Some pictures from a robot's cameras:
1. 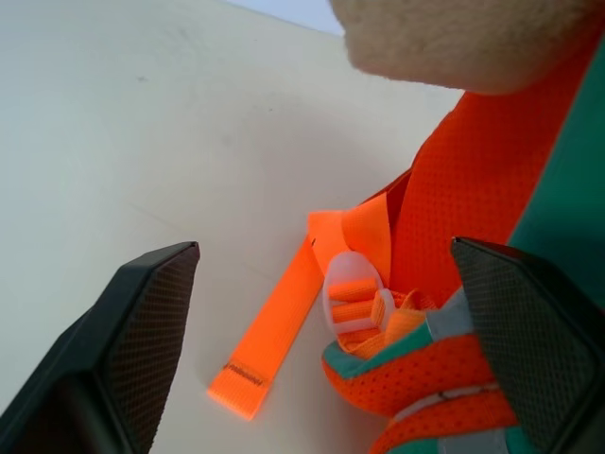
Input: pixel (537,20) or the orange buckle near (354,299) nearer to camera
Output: pixel (537,20)
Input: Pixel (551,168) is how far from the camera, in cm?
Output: roughly 8.5 cm
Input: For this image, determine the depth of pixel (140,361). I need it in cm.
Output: roughly 6.5 cm
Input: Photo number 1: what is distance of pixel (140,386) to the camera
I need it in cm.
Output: roughly 6.6 cm
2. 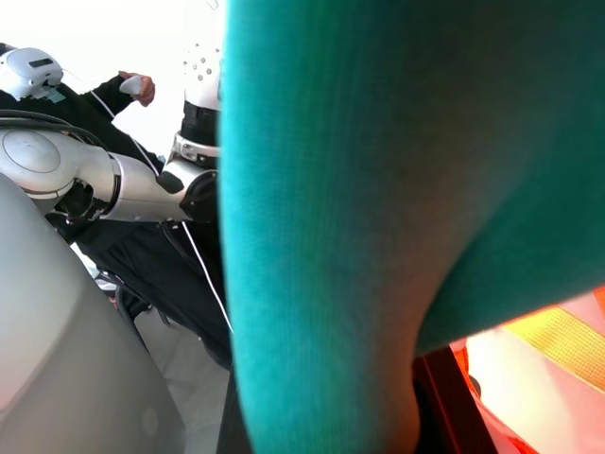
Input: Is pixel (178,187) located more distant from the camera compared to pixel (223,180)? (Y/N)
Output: Y
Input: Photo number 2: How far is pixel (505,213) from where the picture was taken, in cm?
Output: roughly 5.6 cm
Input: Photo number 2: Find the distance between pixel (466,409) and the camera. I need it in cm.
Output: roughly 6.1 cm
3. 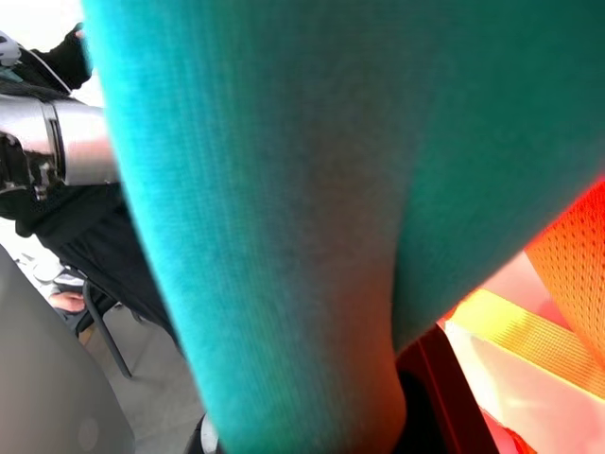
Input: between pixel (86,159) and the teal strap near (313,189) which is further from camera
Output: pixel (86,159)
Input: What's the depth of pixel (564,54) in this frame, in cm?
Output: roughly 4.9 cm
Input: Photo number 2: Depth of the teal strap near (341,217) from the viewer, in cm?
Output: roughly 5.1 cm
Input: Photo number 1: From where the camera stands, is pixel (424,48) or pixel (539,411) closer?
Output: pixel (539,411)
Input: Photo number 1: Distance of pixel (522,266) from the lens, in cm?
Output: roughly 7.4 cm
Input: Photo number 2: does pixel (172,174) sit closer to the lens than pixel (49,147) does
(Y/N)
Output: N
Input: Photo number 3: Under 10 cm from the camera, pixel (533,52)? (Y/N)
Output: Y
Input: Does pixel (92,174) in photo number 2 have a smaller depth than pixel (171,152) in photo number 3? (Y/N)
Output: N
